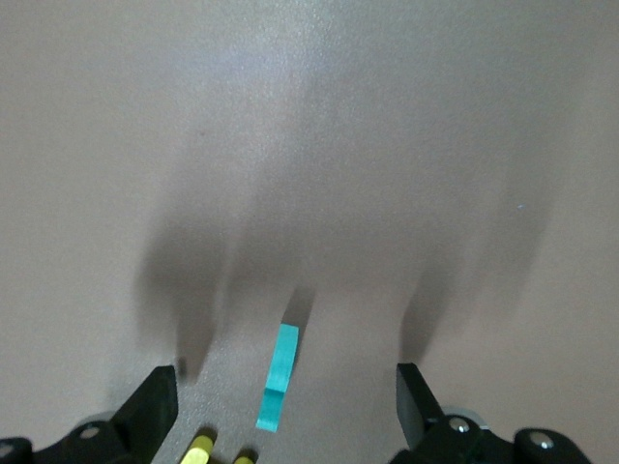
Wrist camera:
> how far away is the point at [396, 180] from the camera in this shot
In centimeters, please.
It's 15.1 centimeters away.
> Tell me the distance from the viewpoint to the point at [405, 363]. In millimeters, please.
Its depth is about 145 millimeters.
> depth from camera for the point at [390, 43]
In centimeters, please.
It's 14.4 centimeters away.
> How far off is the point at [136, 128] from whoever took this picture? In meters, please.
Its depth is about 0.144 meters.
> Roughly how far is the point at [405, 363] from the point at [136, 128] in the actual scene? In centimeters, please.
approx 13.9 centimeters
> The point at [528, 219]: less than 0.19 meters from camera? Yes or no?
yes
